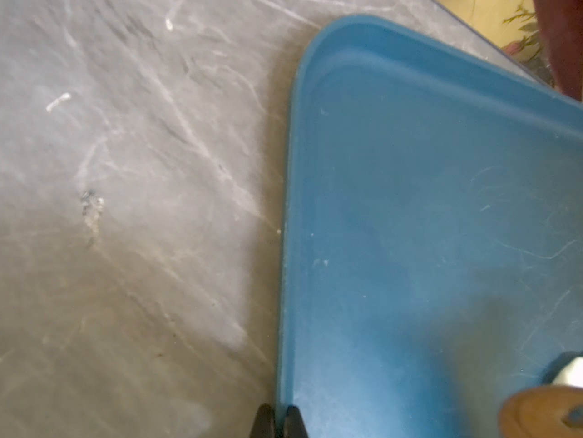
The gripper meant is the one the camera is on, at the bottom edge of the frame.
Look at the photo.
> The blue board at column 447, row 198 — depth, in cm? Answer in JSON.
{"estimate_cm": 12.7}
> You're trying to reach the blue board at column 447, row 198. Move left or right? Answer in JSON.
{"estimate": "right"}
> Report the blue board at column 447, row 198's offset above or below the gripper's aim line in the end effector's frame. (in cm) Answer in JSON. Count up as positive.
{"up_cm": 4.8}
